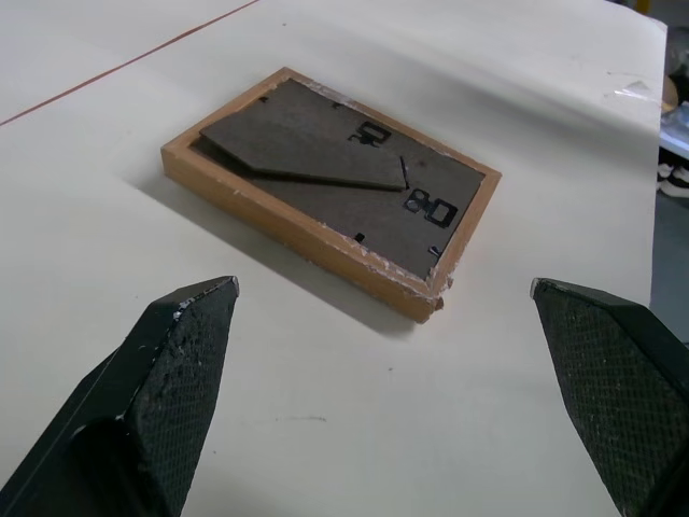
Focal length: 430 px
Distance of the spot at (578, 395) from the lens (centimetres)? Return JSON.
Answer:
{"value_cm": 8.2}
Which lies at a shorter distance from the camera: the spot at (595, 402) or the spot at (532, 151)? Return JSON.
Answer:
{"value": "spot at (595, 402)"}
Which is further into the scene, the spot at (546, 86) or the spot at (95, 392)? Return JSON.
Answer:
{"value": "spot at (546, 86)"}
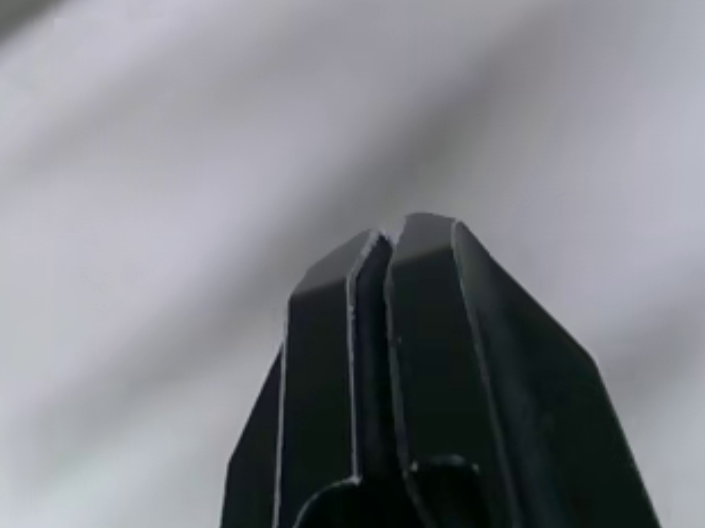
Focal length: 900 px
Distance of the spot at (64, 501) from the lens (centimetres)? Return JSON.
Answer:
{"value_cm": 14.2}
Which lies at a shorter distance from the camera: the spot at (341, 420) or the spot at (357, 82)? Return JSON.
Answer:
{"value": "spot at (341, 420)"}
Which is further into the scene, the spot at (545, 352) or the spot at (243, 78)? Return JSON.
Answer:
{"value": "spot at (243, 78)"}
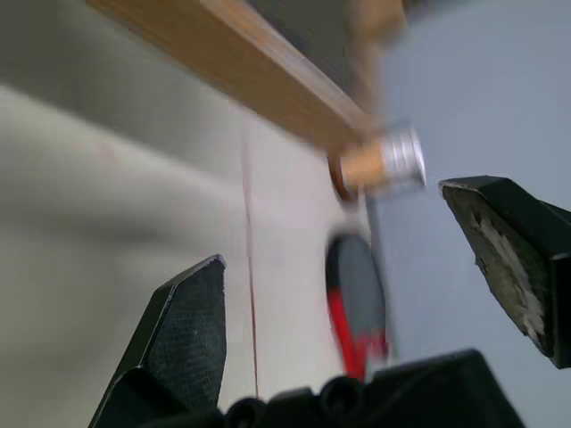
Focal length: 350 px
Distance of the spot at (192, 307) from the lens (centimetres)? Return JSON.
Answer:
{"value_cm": 8.9}
